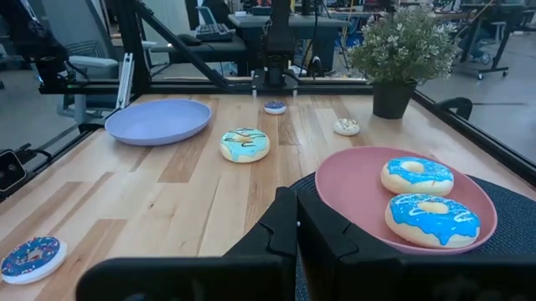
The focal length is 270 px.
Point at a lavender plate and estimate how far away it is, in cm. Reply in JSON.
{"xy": [159, 122], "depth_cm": 55.1}
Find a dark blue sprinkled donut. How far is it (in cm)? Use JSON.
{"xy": [36, 252], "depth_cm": 25.3}
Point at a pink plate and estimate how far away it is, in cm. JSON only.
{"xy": [353, 191], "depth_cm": 34.6}
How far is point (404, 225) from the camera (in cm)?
26.1
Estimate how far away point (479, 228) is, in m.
0.247
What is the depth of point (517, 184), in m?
0.381
